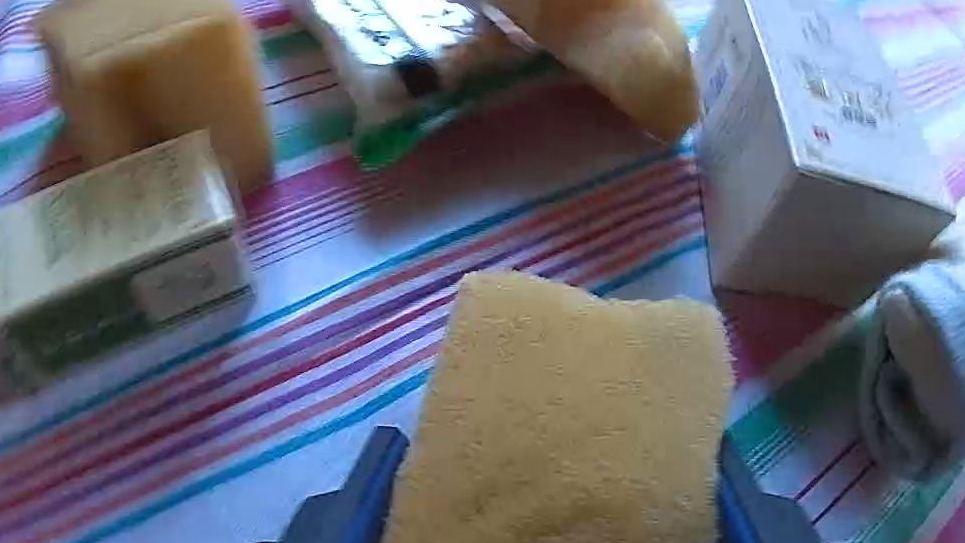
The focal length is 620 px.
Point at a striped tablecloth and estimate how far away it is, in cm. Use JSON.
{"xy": [461, 219], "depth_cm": 16.1}
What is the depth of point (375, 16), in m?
0.164
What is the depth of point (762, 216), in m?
0.141
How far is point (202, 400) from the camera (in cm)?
12.0
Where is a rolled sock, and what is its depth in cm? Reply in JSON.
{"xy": [943, 338], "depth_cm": 11.5}
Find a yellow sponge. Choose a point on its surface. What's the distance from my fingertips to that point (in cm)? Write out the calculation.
Where the fingertips would meet: at (547, 437), depth: about 13.1 cm
Yellow sponge: at (562, 460), depth: about 10.0 cm
Ahead = object depth - fingertip depth = 10.0 - 13.1 = -3.1 cm
Right of the fingertips: about 0.2 cm
Down from the fingertips: about -0.4 cm
Distance = sqrt(ahead^2 + right^2 + down^2) = sqrt((-3.1)^2 + 0.2^2 + (-0.4)^2) = 3.1 cm
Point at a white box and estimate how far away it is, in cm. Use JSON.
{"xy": [813, 138], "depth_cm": 13.2}
